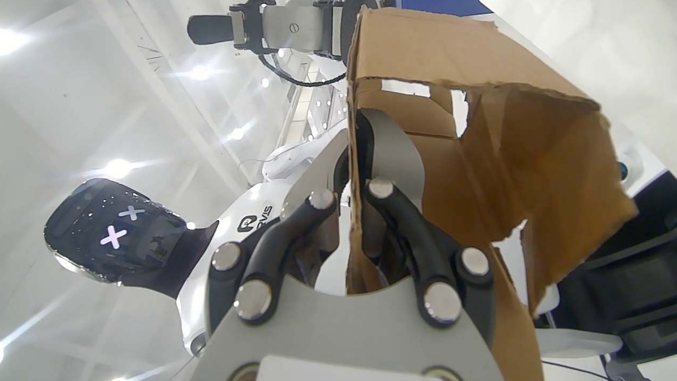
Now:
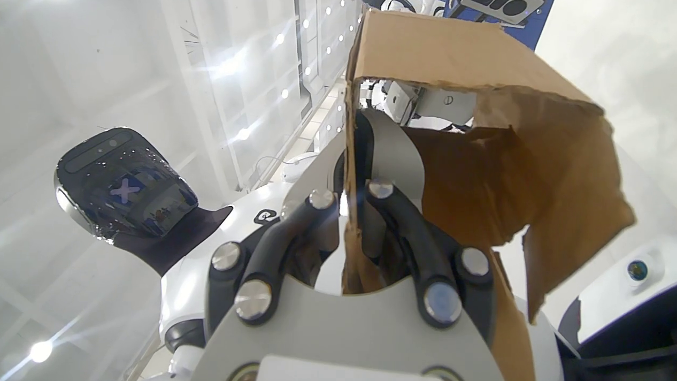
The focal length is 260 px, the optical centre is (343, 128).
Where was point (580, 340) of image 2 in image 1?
hidden
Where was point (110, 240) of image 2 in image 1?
[119, 283]
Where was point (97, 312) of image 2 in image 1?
[154, 336]
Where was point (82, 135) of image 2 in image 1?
[80, 182]
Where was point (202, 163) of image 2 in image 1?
[206, 172]
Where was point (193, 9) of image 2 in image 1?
[144, 24]
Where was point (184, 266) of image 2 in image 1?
[190, 286]
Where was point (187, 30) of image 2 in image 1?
[146, 47]
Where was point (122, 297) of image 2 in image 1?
[173, 315]
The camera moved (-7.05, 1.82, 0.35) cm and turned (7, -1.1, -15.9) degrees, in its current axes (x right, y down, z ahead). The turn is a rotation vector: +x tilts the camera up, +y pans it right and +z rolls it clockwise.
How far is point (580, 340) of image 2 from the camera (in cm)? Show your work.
In image 1: hidden, so can't triangulate
Depth by eye ≈ 63.7 cm
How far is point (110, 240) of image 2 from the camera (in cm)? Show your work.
In image 1: (119, 283)
Lens distortion: too large to triangulate
Depth by eye ≈ 39.2 cm
